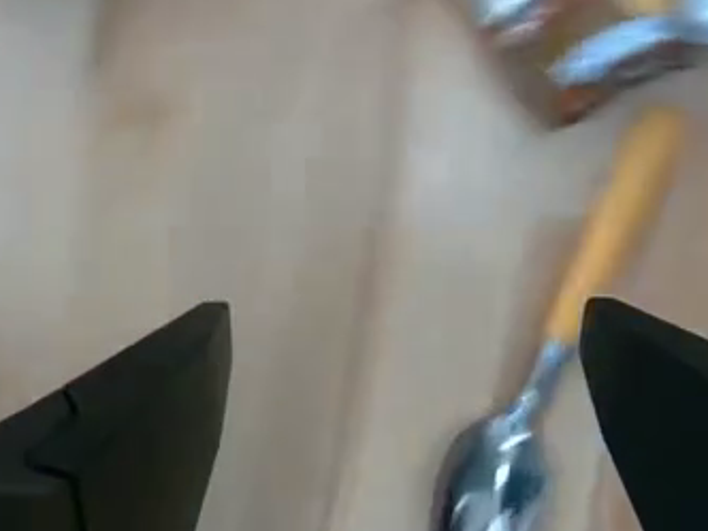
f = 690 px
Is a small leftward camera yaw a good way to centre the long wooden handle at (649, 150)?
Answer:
no
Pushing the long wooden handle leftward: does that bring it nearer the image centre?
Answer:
yes
